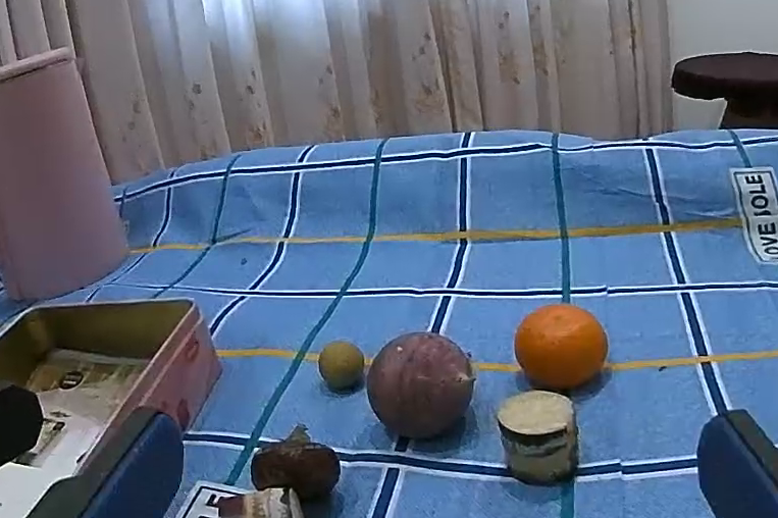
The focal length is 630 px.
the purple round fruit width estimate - 4.9 cm.
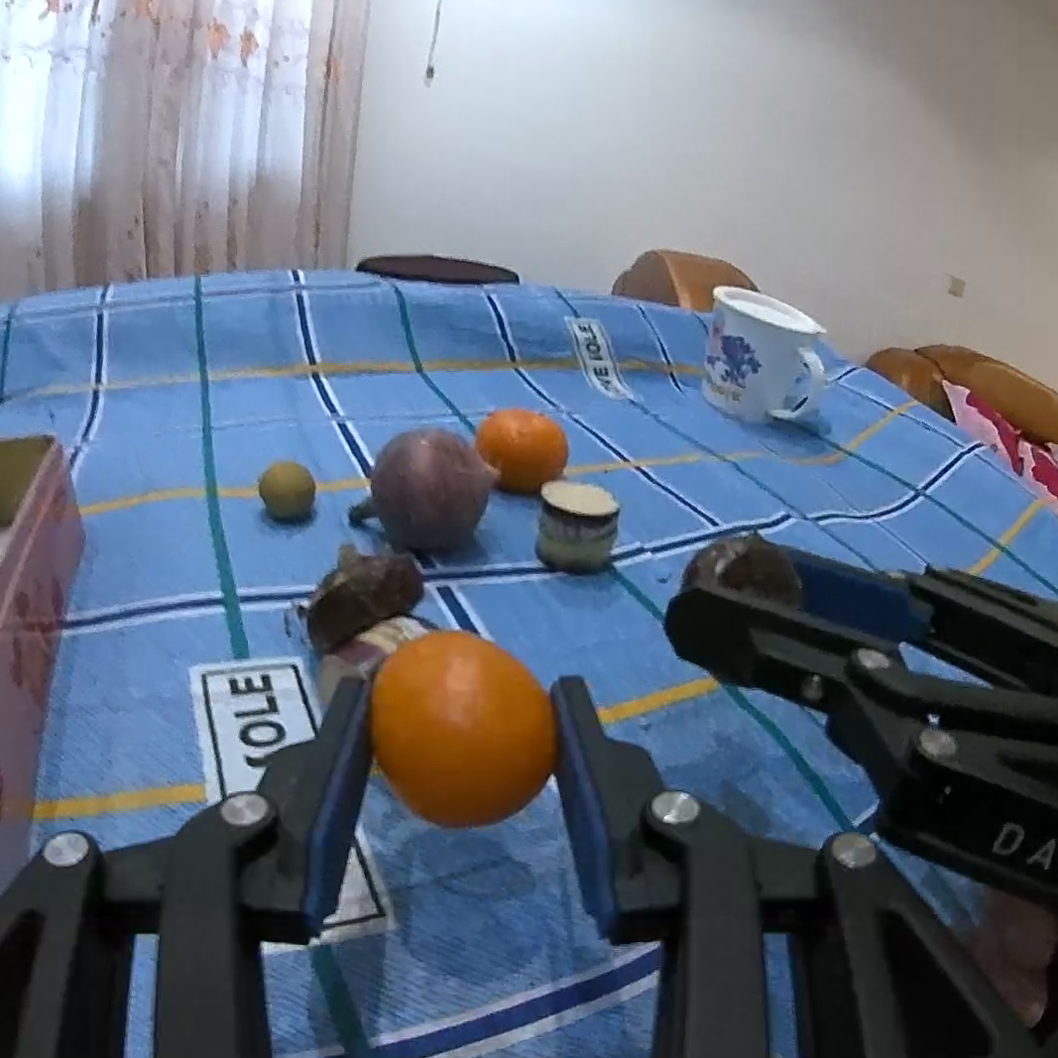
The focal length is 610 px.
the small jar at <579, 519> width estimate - 3.2 cm.
